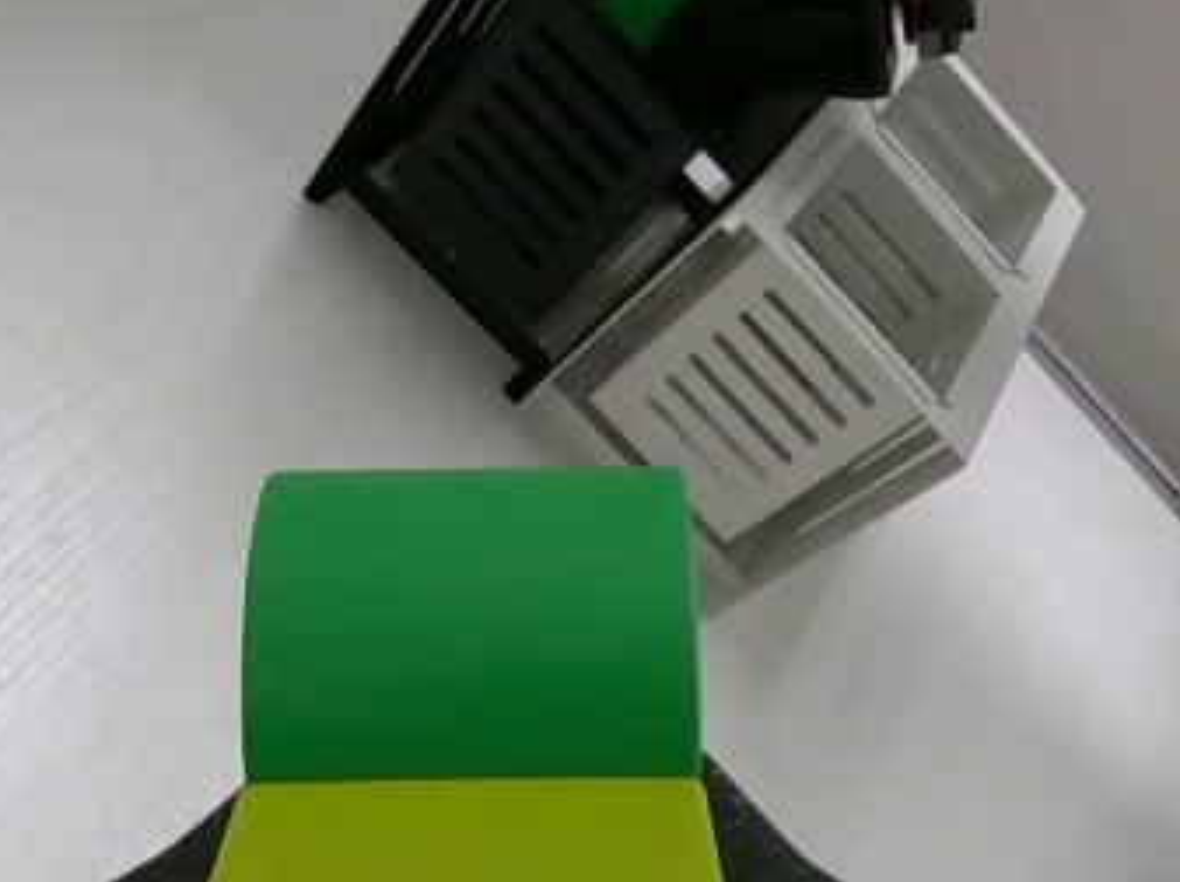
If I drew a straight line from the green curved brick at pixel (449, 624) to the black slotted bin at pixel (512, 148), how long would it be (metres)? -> 0.391 metres.
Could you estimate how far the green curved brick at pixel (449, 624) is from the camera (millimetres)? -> 93 millimetres.
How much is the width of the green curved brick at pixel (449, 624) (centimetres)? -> 3.0 centimetres.
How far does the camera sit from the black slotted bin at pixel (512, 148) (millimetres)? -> 451 millimetres.
